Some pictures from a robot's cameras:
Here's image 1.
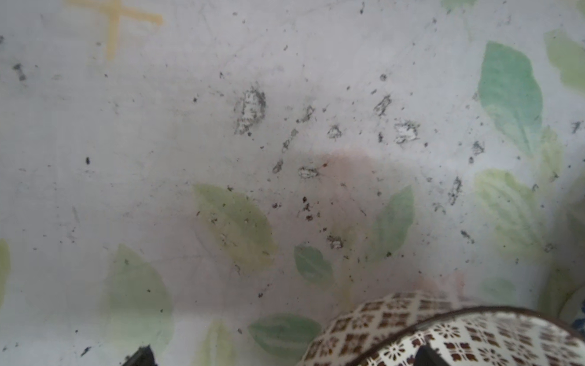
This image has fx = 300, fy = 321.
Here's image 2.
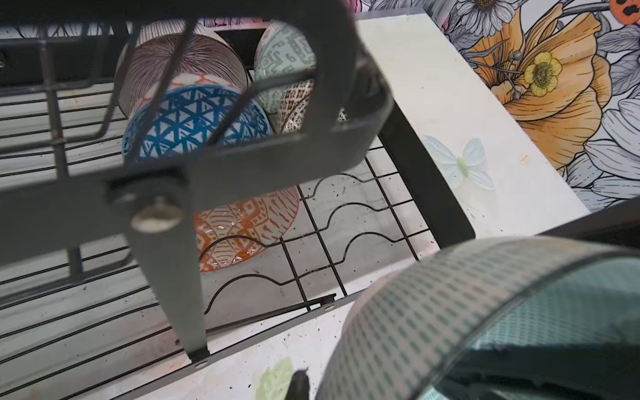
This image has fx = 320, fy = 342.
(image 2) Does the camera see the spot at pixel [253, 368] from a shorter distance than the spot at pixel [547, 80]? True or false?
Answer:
true
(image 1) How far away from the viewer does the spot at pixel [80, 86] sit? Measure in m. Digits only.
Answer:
0.111
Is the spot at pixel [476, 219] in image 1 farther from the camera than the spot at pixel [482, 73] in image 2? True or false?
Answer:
false
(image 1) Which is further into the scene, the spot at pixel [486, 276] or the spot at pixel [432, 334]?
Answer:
spot at pixel [486, 276]
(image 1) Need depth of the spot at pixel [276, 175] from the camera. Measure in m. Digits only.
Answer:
0.127
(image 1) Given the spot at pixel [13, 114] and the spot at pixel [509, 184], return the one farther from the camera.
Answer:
spot at pixel [509, 184]
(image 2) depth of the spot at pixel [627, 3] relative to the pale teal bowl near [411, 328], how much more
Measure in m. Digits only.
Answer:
0.369
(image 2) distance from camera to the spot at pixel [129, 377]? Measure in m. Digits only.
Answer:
0.237
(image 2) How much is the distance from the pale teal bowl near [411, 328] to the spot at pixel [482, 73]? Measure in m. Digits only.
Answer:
0.688
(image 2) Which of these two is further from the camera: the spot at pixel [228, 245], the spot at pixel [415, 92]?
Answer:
spot at pixel [415, 92]
